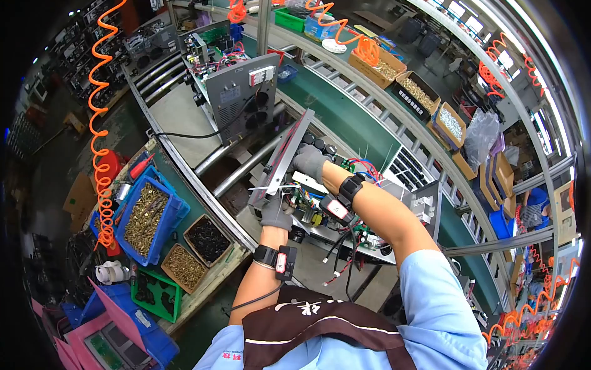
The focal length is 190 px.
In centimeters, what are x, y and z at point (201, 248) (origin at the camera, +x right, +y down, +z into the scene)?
(-37.6, 25.1, 67.2)

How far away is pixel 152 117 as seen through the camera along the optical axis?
0.847 m

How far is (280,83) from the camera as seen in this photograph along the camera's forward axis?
1078mm

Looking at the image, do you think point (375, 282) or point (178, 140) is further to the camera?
point (178, 140)

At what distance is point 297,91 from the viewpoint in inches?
41.75

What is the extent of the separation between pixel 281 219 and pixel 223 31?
0.956 meters

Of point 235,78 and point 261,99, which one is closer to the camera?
point 235,78

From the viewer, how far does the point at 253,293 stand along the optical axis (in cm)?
33.0

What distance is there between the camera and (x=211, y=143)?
0.850 meters

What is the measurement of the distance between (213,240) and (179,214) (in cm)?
17.4

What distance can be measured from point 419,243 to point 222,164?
1.450m

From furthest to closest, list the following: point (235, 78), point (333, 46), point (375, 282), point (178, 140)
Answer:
point (178, 140)
point (375, 282)
point (333, 46)
point (235, 78)

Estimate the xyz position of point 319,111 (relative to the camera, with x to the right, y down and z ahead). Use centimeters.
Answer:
(13.5, -41.5, 102.7)

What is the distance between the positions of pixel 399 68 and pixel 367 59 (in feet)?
0.757

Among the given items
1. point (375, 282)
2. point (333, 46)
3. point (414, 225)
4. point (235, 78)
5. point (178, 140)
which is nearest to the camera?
point (414, 225)

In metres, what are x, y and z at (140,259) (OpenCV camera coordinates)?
(-0.572, 0.268, 0.496)

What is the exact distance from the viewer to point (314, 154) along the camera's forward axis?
406mm

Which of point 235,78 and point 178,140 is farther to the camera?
point 178,140

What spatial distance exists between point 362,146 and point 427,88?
1.630ft

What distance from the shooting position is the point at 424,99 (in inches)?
23.90

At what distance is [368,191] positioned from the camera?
1.091 ft

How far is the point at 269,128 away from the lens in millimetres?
1673

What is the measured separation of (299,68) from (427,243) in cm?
124.3
